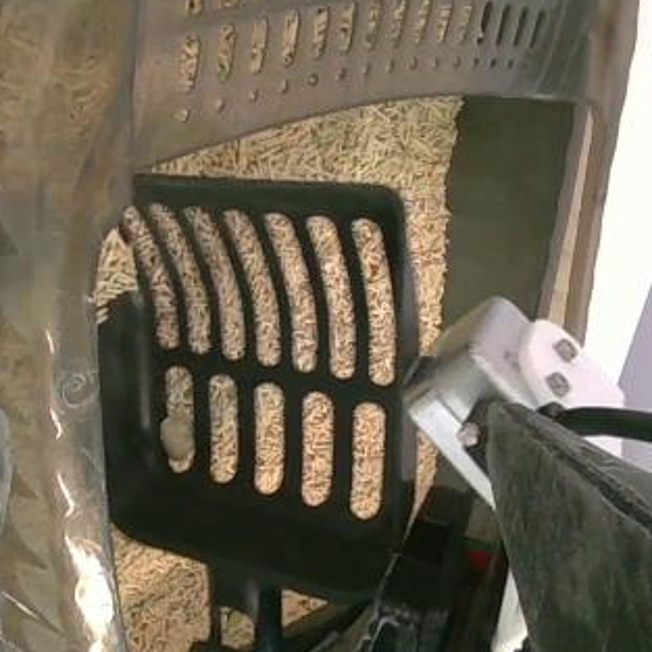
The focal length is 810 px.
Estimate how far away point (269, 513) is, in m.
0.23
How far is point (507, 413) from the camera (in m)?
0.14
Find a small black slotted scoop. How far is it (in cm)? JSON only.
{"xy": [323, 546], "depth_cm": 22.3}
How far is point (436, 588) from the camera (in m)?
0.19
